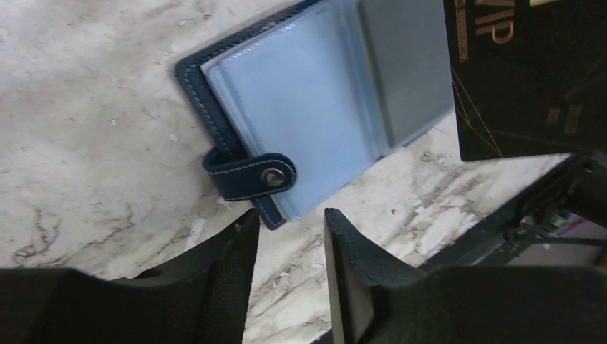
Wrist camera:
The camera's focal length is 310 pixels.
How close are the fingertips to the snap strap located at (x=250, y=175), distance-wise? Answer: 3.0cm
